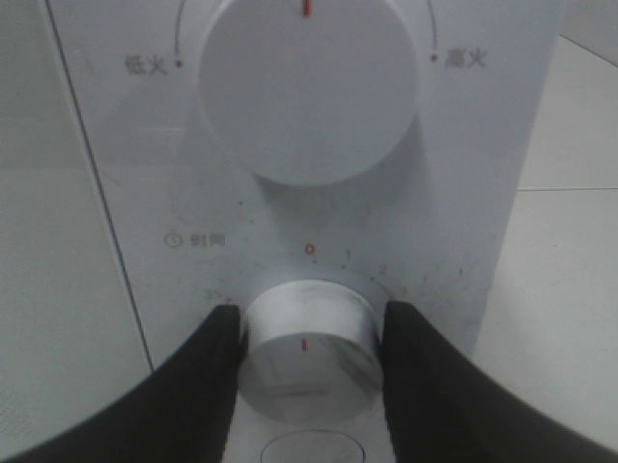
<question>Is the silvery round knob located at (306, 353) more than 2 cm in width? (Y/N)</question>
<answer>Y</answer>
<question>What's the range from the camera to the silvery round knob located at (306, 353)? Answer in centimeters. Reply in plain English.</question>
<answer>Seen from the camera, the silvery round knob located at (306, 353) lies at a depth of 11.3 cm.</answer>
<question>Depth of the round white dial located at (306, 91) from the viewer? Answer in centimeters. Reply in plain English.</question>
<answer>Seen from the camera, the round white dial located at (306, 91) lies at a depth of 7.9 cm.</answer>
